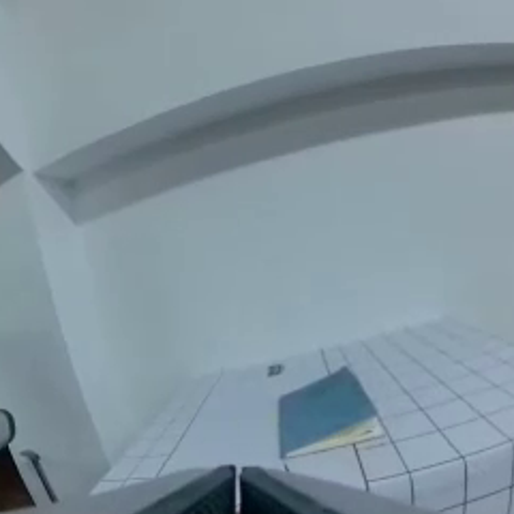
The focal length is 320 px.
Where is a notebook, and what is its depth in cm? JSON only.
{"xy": [326, 414], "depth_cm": 49.1}
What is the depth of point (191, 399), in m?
0.77
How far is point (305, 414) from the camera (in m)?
0.52
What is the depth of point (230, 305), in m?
0.91
